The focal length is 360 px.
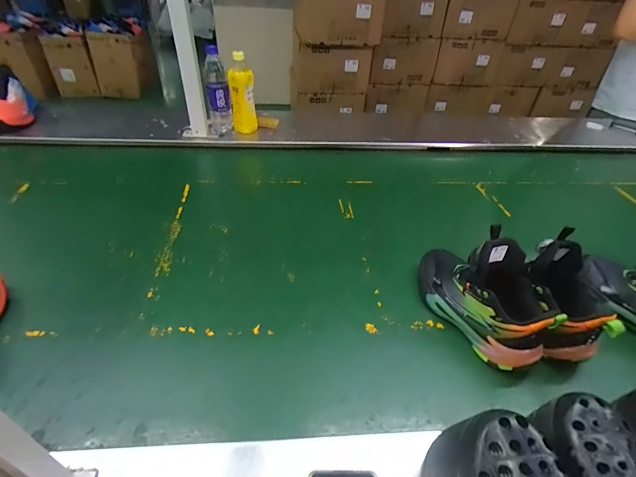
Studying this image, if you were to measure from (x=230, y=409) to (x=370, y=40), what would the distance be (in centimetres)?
271.8

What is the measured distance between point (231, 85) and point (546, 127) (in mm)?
1084

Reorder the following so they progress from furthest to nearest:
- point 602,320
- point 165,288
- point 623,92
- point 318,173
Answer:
point 623,92 > point 318,173 > point 165,288 > point 602,320

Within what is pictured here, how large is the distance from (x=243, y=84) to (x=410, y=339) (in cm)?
82.6

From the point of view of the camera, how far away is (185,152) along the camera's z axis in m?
1.054

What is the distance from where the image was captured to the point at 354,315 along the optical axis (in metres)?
0.593

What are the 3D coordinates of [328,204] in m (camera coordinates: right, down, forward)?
(0.026, -0.081, 0.848)

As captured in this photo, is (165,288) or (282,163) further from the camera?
(282,163)

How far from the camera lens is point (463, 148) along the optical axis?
1.139 m

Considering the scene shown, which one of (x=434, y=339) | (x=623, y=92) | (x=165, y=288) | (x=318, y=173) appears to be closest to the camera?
(x=434, y=339)

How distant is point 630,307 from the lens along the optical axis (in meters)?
0.584

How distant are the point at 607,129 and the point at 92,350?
1659 millimetres

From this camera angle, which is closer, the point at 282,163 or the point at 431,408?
the point at 431,408

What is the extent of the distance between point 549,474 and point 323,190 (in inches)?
28.40

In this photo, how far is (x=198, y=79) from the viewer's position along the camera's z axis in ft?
3.197

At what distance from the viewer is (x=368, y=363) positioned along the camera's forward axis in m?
0.529

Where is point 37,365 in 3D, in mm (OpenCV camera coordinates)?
(-406, 184, 518)

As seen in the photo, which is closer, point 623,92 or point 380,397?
point 380,397

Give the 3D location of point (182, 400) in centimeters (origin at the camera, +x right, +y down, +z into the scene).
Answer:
(-18.4, 21.9, 48.4)

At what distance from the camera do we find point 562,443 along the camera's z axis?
1.009 feet

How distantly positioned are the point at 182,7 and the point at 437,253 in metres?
0.866

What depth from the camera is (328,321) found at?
1.919 feet

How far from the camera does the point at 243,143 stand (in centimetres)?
107.3
